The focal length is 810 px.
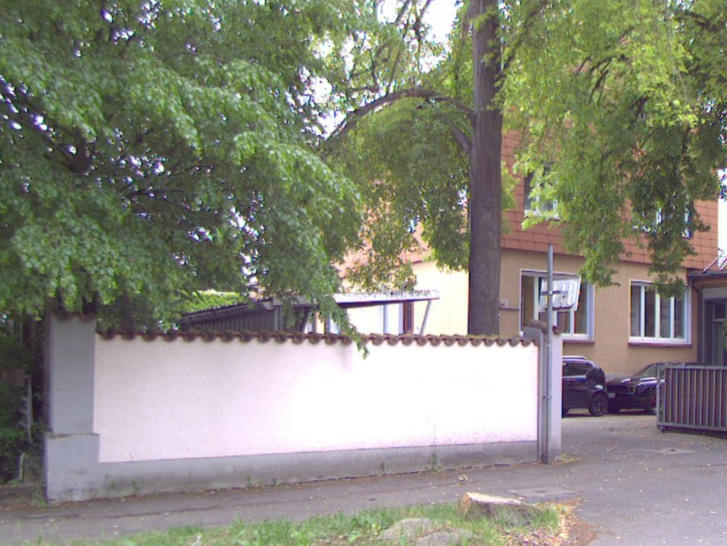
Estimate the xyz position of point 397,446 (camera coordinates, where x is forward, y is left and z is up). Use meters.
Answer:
(10.43, -0.46, -2.18)

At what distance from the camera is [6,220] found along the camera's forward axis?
849 cm

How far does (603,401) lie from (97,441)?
16.1m

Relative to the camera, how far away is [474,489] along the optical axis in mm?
9026

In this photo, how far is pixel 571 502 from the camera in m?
8.47

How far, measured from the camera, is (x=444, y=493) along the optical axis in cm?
886

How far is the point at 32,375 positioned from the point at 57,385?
0.94 meters

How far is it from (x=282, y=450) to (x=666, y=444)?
22.8 ft

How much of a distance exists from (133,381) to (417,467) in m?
3.81

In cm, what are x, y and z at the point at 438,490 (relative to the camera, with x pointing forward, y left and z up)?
(897, -86, -238)

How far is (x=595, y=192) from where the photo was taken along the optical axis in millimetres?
17804

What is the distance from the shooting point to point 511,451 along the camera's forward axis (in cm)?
1126

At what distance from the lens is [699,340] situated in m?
26.1

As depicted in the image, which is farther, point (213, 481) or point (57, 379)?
point (213, 481)

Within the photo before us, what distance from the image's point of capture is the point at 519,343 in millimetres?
11463

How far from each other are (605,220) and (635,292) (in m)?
8.55

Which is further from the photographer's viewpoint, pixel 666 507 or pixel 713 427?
pixel 713 427

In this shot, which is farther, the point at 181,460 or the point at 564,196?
the point at 564,196

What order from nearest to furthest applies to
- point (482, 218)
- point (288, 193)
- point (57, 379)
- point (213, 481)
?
point (288, 193), point (57, 379), point (213, 481), point (482, 218)

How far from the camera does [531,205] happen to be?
77.7 ft

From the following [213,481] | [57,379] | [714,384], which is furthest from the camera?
[714,384]

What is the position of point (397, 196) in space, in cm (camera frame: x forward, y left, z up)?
(1438, -61, 128)

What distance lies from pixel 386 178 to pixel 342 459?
19.1 feet
